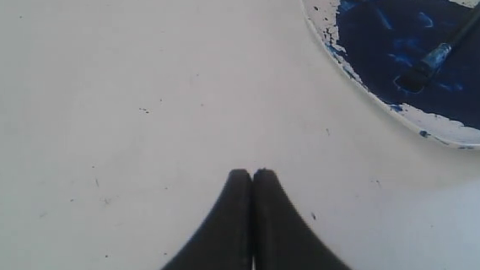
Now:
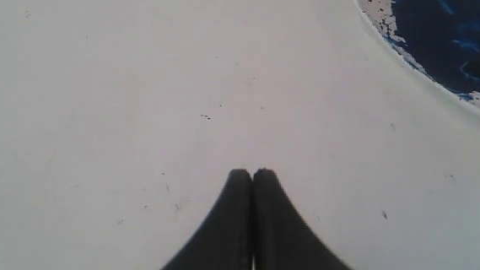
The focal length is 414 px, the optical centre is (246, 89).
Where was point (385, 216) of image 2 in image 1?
[314, 217]
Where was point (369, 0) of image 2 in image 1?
[316, 8]
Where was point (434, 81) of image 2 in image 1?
[368, 91]
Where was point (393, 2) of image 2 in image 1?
[337, 13]
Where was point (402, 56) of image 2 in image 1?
[342, 65]
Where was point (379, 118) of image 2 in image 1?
[316, 123]
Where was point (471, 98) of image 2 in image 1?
[401, 109]
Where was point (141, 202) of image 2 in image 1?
[66, 197]
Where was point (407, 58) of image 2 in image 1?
[346, 67]
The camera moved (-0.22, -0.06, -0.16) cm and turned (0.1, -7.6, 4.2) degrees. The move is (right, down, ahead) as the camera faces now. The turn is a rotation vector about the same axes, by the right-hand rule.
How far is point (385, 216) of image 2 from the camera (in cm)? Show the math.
Match in image 1: (314, 217)
Lens distortion: small
Corrected for the turn = (314, 217) rotated by (-0.1, 7.6, -4.2) degrees = (382, 214)
Shift in x = 382 - 385 = -3 px, too small to triangulate
Depth by eye ≈ 25.8 cm
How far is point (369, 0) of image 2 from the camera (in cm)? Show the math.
Match in image 1: (316, 8)
Lens distortion: small
Corrected for the turn = (316, 8) rotated by (-0.1, 7.6, -4.2) degrees = (368, -1)
Shift in x = 368 - 369 = -1 px, too small to triangulate
Depth by eye ≈ 41.2 cm
